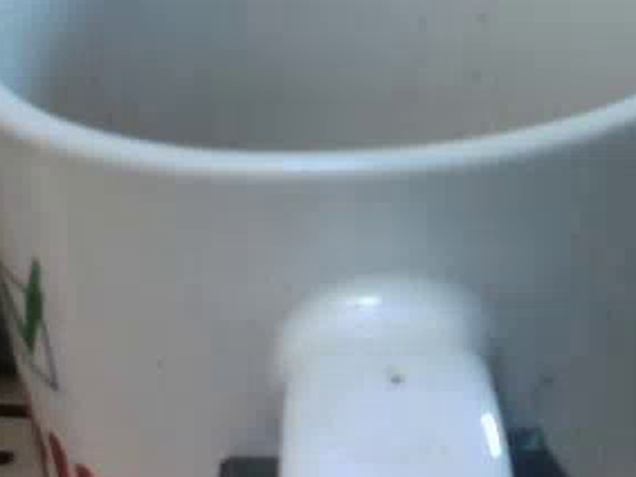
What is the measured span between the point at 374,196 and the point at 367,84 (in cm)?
7.5

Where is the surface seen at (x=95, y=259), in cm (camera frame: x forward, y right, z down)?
(12.6, -2.0, 0.2)

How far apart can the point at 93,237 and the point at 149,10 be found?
0.06 m

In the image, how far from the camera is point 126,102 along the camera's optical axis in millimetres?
171

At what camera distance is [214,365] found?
124 mm

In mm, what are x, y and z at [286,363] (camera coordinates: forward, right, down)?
(114, -3, 10)

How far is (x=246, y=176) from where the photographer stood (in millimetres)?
116

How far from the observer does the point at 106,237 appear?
4.86 inches

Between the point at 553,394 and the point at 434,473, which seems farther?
the point at 553,394

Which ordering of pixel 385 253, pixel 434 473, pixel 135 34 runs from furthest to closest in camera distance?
1. pixel 135 34
2. pixel 385 253
3. pixel 434 473

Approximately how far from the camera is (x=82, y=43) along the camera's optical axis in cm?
16.4

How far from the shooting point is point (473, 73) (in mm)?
185

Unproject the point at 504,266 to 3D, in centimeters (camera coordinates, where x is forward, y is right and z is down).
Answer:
(12.0, 1.6, 0.2)

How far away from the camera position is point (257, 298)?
0.391 feet

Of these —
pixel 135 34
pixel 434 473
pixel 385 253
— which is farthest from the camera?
pixel 135 34

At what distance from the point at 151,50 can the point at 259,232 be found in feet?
0.21

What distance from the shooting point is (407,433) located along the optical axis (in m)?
0.10

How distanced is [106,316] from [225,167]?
21mm

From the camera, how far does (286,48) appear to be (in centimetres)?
18.5

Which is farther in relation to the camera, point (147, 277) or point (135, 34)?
point (135, 34)
